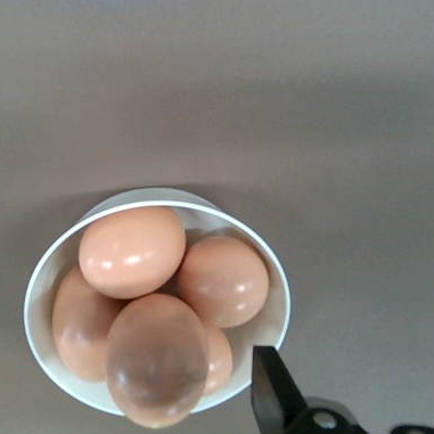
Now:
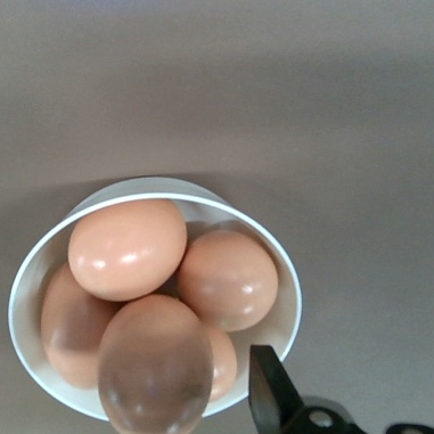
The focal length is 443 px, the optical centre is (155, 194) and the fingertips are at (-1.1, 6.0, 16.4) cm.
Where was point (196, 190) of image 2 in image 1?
[194, 199]
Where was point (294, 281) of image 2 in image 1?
[283, 283]
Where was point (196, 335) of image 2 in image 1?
[194, 329]
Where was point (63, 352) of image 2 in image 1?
[73, 347]
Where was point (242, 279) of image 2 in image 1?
[235, 279]
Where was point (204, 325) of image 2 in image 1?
[201, 321]
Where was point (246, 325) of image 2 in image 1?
[239, 321]
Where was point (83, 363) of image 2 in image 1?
[92, 358]
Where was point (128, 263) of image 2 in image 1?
[132, 264]
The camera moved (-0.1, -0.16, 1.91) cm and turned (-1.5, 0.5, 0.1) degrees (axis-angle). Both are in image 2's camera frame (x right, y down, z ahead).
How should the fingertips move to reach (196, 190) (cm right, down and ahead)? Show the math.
Match in image 1: (194, 199)
Lens distortion: small
Corrected for the turn = (194, 199) rotated by (1.5, -0.5, -0.1) degrees = (190, 187)
Shift in x = 190 - 196 = -6 px, too small to triangulate
Depth: about 18.2 cm
Right of the camera = (x - centre x) * depth / focal length = (196 - 155) * 18.2 / 443 = 1.7 cm
Down from the camera = (y - centre y) * depth / focal length = (190 - 194) * 18.2 / 443 = -0.2 cm
Offset = (right, down, depth) - fingertips = (1.7, -0.2, 18.2) - (-1.1, 6.0, 16.4) = (2.8, -6.2, 1.8) cm
Would closing now pinch that exact spot? no
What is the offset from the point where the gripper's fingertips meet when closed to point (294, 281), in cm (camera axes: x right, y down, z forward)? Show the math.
Match in image 1: (283, 283)
Lens distortion: small
Corrected for the turn = (283, 283) rotated by (1.5, -0.5, -0.1) degrees = (278, 271)
Shift in x = 278 - 294 = -16 px
Pixels from centre = 278 - 155 = 123 px
Depth = (focal length * move right - pixels from centre * move ahead) / shift = (443 * (-0.1) - 123 * 1.91) / (-16) = (-44.3 - 234.93) / (-16) = -279.23 / (-16) = 17.5 cm
Right of the camera = (x - centre x) * depth / focal length = (294 - 155) * 17.5 / 443 = 5.5 cm
Down from the camera = (y - centre y) * depth / focal length = (281 - 194) * 17.5 / 443 = 3.4 cm
Offset = (right, down, depth) - fingertips = (5.5, 3.4, 17.5) - (-1.1, 6.0, 16.4) = (6.6, -2.6, 1.1) cm
Would closing now pinch that exact spot? no
